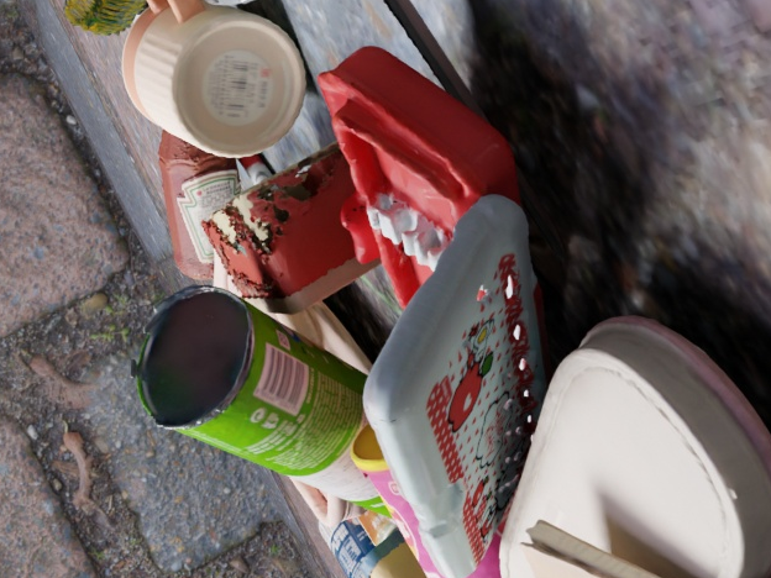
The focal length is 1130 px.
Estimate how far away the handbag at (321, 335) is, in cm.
77.6
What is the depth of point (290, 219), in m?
0.550
